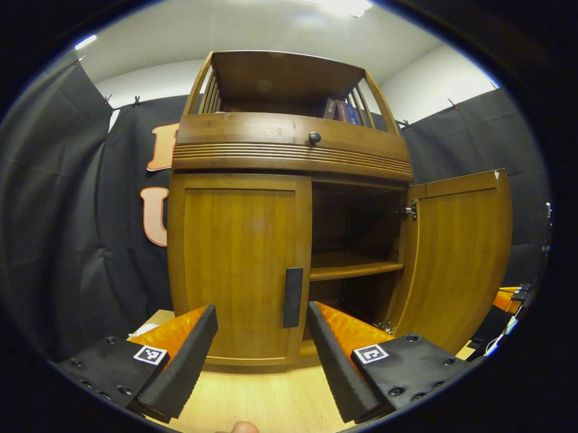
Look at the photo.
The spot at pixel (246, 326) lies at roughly thirty-four centimetres from the camera.
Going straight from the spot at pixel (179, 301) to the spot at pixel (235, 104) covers ninety centimetres.
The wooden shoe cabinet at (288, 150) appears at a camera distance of thirty-six centimetres.
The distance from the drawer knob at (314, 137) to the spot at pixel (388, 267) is thirty-eight centimetres.
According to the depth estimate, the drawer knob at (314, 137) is thirty-six centimetres from the camera.
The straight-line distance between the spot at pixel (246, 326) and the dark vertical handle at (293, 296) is thirteen centimetres.
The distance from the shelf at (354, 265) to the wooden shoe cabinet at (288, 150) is thirty-four centimetres.
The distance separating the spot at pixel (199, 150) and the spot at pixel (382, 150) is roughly forty-one centimetres.
